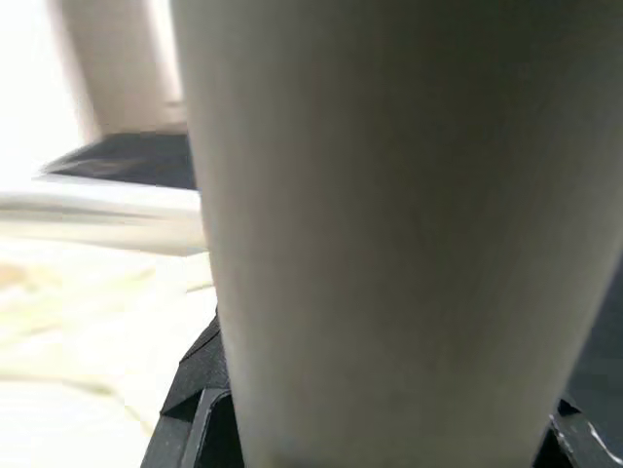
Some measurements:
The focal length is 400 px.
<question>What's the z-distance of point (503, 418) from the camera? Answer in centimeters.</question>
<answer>approximately 5.8 centimeters</answer>
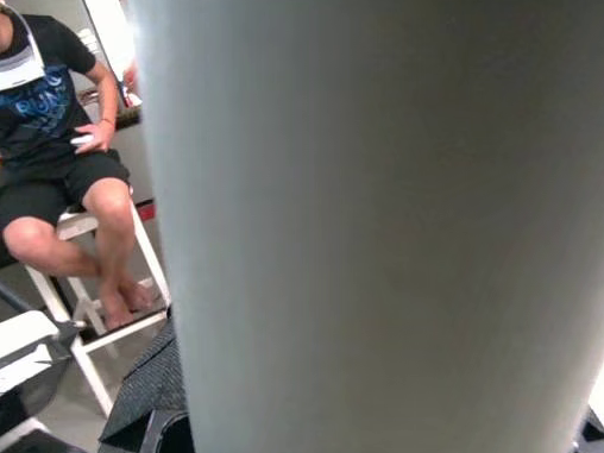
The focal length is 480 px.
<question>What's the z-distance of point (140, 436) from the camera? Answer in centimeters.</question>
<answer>approximately 6.6 centimeters</answer>
